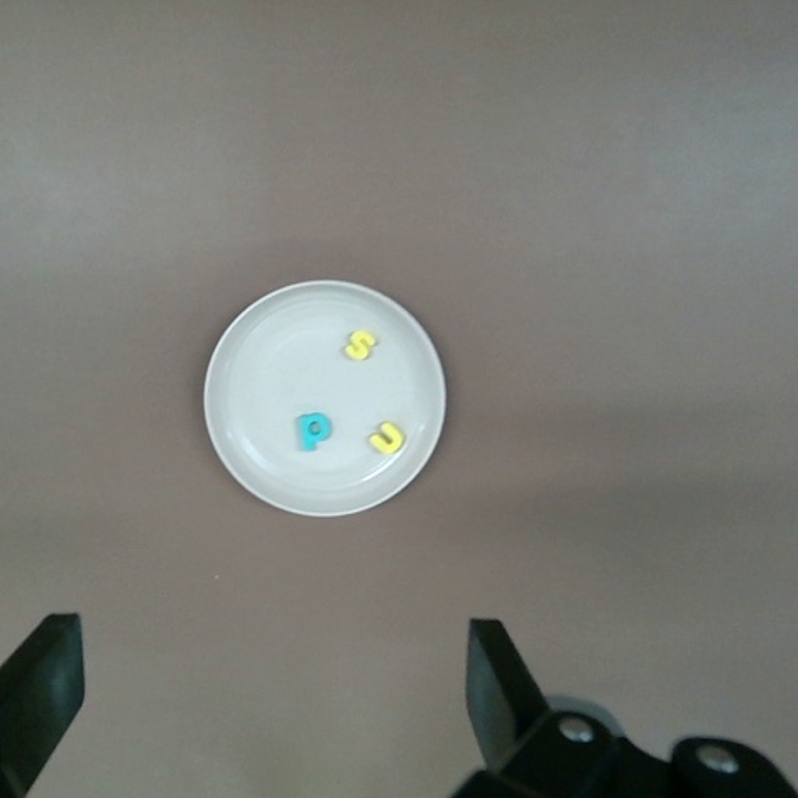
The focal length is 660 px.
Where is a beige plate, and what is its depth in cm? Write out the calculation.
Location: (271, 462)
Edge pixels: (203, 399), (445, 399)
Size in pixels = 445 − 203 = 242 px
Physical size ≈ 20.0 cm
Distance from the camera = focal length × physical size / size in pixels = 660 × 20.0 / 242 = 54.5 cm
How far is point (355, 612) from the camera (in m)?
0.601
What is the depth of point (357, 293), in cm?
52.8
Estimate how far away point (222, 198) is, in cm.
53.7
